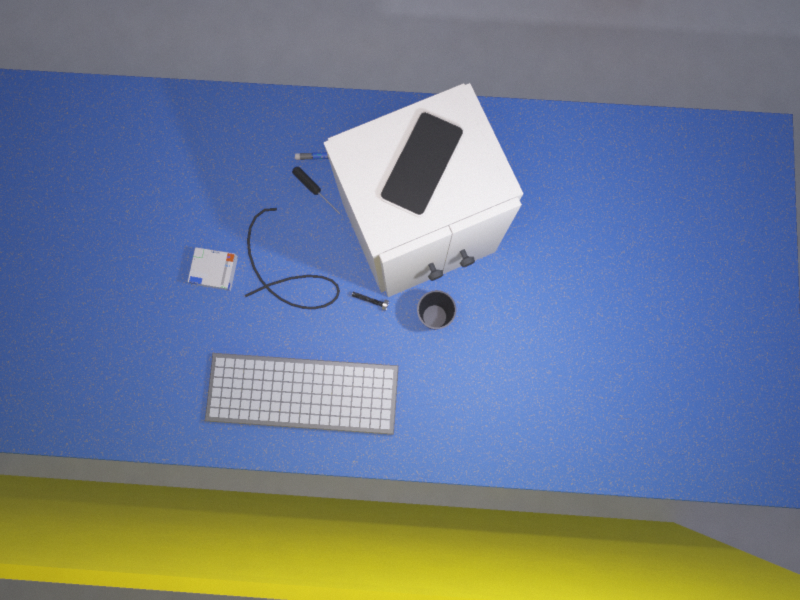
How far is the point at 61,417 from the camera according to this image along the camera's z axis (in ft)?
4.081

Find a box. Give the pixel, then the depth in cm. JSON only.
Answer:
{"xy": [212, 269], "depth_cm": 126.3}

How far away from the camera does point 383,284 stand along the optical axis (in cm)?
121.1

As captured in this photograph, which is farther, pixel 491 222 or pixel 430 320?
pixel 430 320

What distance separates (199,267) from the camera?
4.148ft

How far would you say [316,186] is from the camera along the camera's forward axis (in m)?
1.298

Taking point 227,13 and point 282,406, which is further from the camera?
point 227,13

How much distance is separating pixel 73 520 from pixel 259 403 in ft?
1.457

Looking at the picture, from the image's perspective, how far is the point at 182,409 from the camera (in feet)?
4.081

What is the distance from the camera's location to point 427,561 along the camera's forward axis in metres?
1.128

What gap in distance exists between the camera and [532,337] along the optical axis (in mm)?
1260

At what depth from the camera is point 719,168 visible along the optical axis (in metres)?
1.314

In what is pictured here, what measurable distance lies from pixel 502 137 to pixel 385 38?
3.035ft

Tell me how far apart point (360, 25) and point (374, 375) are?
132.3cm

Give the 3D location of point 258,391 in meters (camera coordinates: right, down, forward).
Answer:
(-0.268, 0.173, 1.231)

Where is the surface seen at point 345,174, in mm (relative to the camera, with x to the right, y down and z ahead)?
(-84, -193, 1001)

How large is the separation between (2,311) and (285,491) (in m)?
0.886

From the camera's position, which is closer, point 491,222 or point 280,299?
point 491,222

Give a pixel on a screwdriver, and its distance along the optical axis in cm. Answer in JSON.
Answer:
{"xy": [310, 184], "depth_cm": 129.8}
